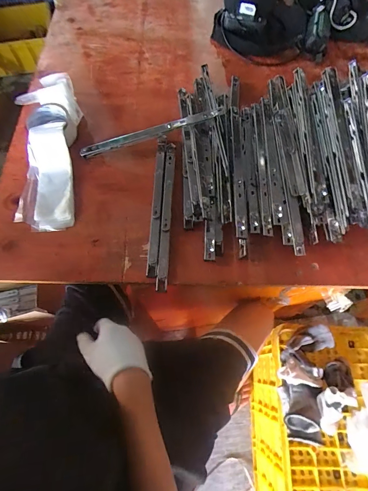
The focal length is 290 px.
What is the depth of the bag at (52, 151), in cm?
57.7
